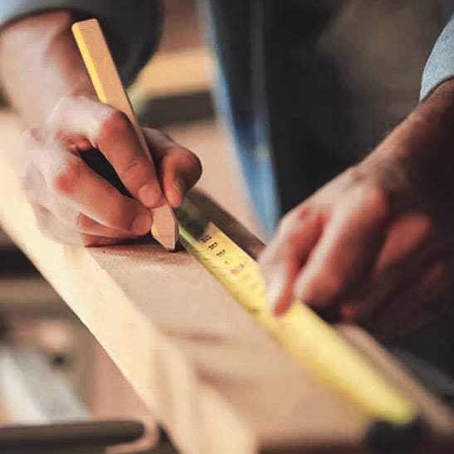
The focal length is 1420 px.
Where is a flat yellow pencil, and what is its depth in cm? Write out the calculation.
Pixel: (120, 102)
Edge pixels: (82, 21), (173, 248)
Span in pixels = sqrt((173 - 82)^2 + (248 - 21)^2) = 245 px
Physical span: about 14.5 cm
Distance = focal length * physical span / span in pixels = 1420 * 14.5 / 245 = 84.0 cm
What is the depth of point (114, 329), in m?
0.780
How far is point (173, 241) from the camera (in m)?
0.831
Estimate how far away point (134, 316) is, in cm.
74.3
